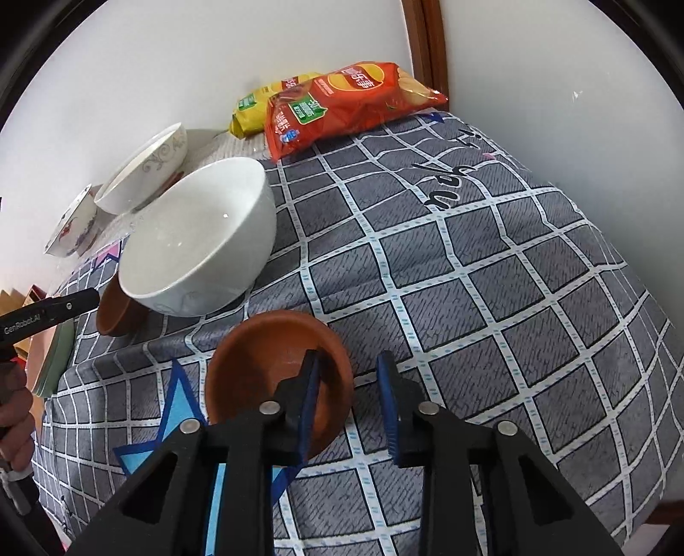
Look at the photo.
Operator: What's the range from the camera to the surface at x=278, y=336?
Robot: 124 mm
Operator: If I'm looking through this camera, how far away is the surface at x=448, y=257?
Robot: 150 mm
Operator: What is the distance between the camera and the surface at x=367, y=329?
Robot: 137 mm
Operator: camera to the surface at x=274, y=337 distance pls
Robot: 124 mm
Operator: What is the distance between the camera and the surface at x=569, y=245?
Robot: 129 mm
